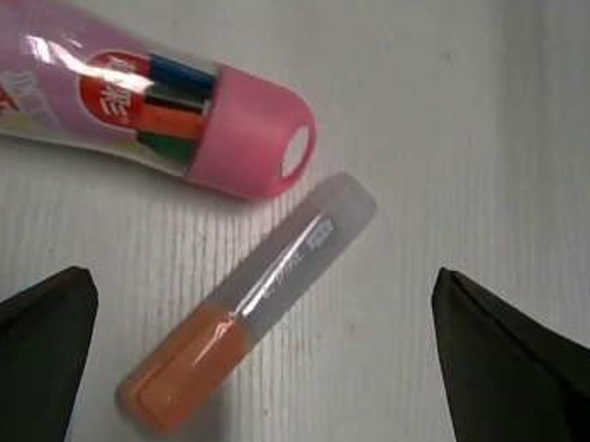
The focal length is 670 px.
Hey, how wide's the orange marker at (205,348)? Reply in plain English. Around 0.9 in, I'd say.
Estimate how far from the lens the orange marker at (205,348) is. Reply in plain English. Roughly 8.9 in.
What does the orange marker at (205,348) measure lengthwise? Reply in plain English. It comes to about 4.7 in.
